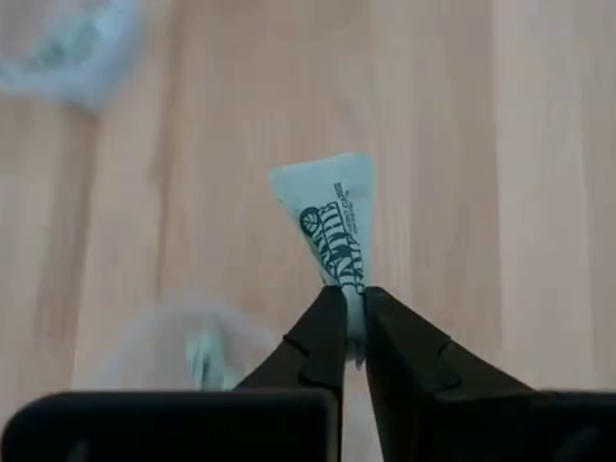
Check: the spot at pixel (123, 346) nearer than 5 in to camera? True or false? False
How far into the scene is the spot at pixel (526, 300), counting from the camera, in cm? 22.3 cm
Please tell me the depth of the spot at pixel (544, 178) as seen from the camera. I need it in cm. 23.1 cm
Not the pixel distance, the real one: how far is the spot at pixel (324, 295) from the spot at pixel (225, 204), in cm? 15.7 cm
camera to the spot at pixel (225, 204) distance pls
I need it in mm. 244 mm
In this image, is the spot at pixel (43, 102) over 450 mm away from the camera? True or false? False
